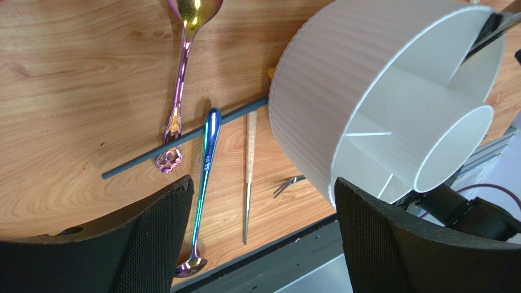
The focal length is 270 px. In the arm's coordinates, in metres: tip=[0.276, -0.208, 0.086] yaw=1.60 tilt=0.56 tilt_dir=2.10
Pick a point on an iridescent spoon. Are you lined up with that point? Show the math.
Iridescent spoon: at (198, 12)
Going straight down, the gripper lands at: (220, 128)
Offset right in the picture: about -0.009 m
Offset up in the picture: about 0.079 m
Picture right, in the arm's axes = (cos(yaw), sin(yaw)) = (cos(1.60), sin(1.60)) = (-0.029, 1.000)
Picture up, in the arm's axes = (-sin(yaw), cos(yaw)) = (-1.000, -0.029)
Move = offset right * picture right + offset up * picture up = -0.009 * (-0.029, 1.000) + 0.079 * (-1.000, -0.029) = (-0.079, -0.011) m
New position = tip + move = (0.276, -0.208) + (-0.079, -0.011) = (0.197, -0.219) m
Distance to move = sqrt((-0.079)^2 + (-0.011)^2) = 0.080 m
Lined up (within 0.02 m)? 0.080 >= 0.02, so no
